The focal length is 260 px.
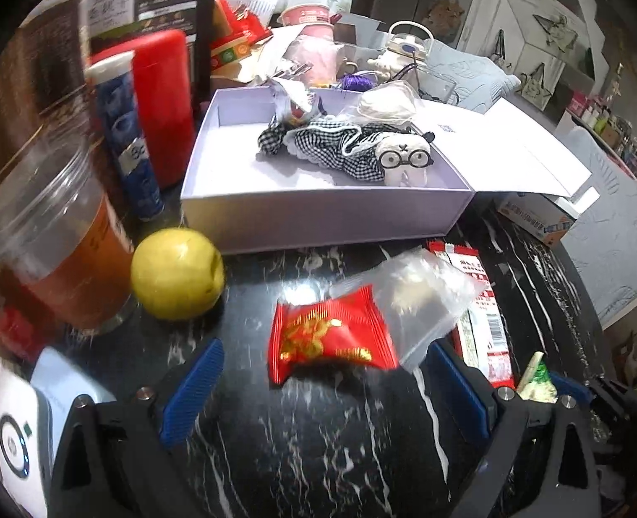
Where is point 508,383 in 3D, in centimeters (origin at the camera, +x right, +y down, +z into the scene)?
(14.5, 9.4, 14.0)

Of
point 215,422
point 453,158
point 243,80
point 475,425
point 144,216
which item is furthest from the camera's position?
point 243,80

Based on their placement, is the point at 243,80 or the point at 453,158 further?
the point at 243,80

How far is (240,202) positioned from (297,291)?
0.231ft

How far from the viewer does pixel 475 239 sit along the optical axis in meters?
0.238

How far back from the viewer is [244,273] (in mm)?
178

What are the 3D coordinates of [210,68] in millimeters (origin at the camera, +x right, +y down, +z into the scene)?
(-143, -251, 249)

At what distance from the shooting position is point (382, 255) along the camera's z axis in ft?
0.672

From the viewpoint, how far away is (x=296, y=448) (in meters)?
0.115

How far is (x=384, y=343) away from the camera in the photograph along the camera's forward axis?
0.397 feet

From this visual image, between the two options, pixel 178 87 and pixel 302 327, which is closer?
pixel 302 327

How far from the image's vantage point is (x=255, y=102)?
281 millimetres

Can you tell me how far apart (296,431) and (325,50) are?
1.395 feet

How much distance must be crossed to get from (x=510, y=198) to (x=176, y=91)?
387mm

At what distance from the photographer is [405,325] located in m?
0.133

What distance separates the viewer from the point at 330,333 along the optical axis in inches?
4.76

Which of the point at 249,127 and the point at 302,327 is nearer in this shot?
the point at 302,327

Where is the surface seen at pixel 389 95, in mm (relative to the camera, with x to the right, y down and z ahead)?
(75, -175, 228)

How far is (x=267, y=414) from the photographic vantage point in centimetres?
12.5

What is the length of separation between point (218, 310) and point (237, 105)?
26.3cm

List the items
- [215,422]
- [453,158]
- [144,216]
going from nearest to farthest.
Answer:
[215,422]
[144,216]
[453,158]

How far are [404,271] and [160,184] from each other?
225 mm

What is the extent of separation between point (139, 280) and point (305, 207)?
0.111 metres
